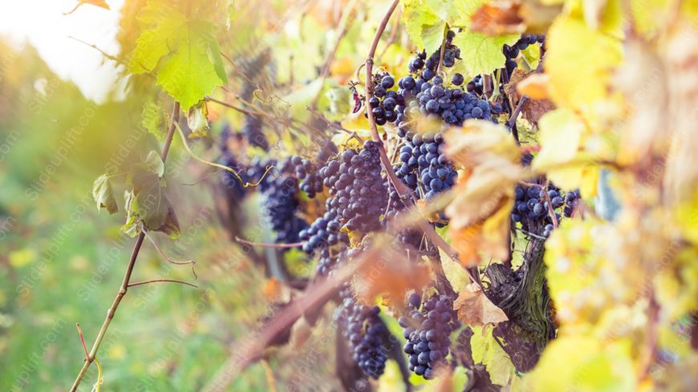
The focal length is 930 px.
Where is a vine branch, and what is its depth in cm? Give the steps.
Pixel: (128, 268)
Opposite edges: (73, 390), (179, 104)
Span in the image = √((179 - 73)² + (390 - 104)²) = 305 px
Real span ≈ 44.2 cm
Distance = focal length · real span / span in the image = 930 · 44.2 / 305 = 134.8 cm
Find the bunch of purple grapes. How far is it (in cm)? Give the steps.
Pixel: (428, 333)
Opposite edges: (422, 376), (433, 295)
Span in the image = √((433 - 422)² + (376 - 295)²) = 82 px
Real span ≈ 11.3 cm
Distance = focal length · real span / span in the image = 930 · 11.3 / 82 = 128.2 cm
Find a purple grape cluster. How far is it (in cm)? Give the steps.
Pixel: (363, 334)
Opposite edges: (346, 287), (379, 376)
Span in the image = √((379 - 346)² + (376 - 287)²) = 95 px
Real span ≈ 15.4 cm
Distance = focal length · real span / span in the image = 930 · 15.4 / 95 = 150.8 cm
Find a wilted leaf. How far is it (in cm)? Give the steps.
Pixel: (481, 190)
Opposite edges: (476, 264), (484, 121)
Span in the image = √((484 - 476)² + (264 - 121)²) = 143 px
Real span ≈ 13.4 cm
Distance = focal length · real span / span in the image = 930 · 13.4 / 143 = 87.1 cm
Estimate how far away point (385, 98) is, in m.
1.251
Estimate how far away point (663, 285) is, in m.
0.780
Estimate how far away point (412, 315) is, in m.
1.306
